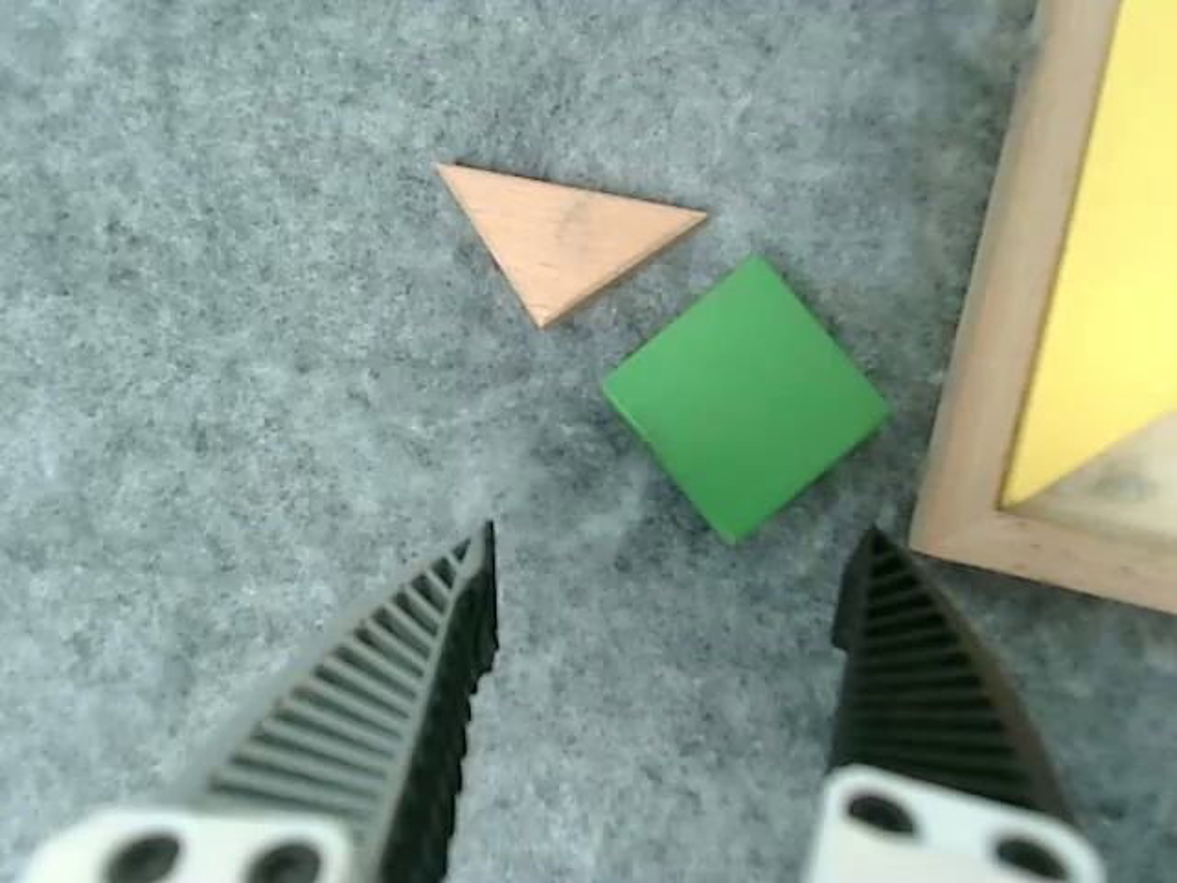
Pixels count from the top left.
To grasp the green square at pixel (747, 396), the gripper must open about 35 mm.
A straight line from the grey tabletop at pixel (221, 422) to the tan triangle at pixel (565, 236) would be 75 mm long.
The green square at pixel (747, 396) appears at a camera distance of 140 mm.
